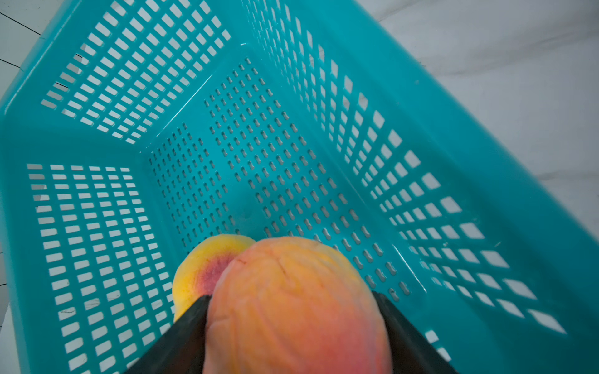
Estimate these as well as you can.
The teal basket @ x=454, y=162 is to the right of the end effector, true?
yes
